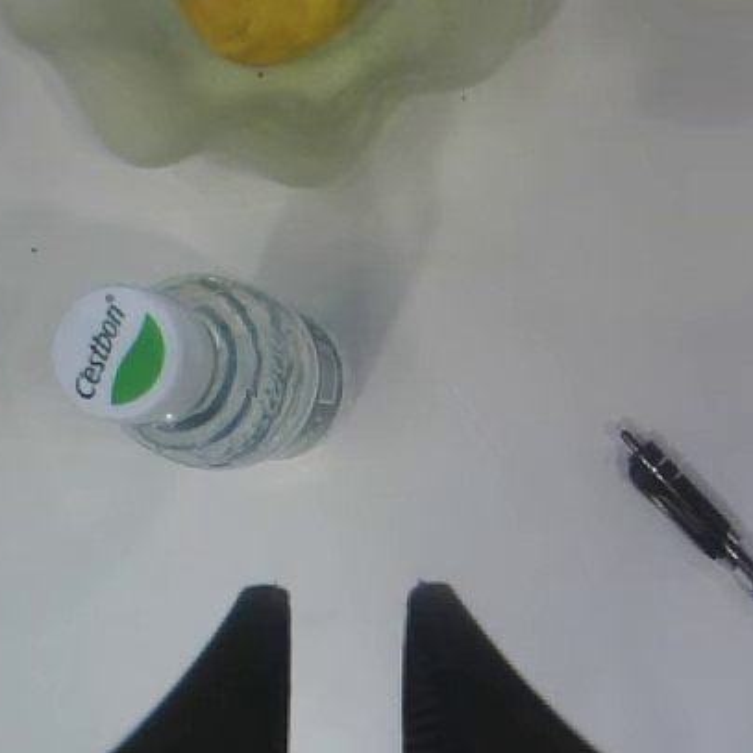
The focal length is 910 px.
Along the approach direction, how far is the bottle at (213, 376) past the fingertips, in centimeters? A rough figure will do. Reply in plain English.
Moving straight along its axis, the tool tip reaches the level of the bottle at (213, 376) after 11 cm.
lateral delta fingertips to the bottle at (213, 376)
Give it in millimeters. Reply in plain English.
The lateral shift required before the jaws line up with the bottle at (213, 376) is 31 mm to the left.
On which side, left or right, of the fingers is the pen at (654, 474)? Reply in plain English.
From the hand's current position, the pen at (654, 474) is to the right.
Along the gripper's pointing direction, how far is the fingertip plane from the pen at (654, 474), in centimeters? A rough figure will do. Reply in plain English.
The remaining forward travel before the fingers are even with the pen at (654, 474) is 22 cm.
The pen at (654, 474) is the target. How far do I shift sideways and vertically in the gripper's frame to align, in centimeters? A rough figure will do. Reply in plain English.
The in-plane displacement from the gripper axis to the pen at (654, 474) amounts to 12 cm to the right and 7 cm down.
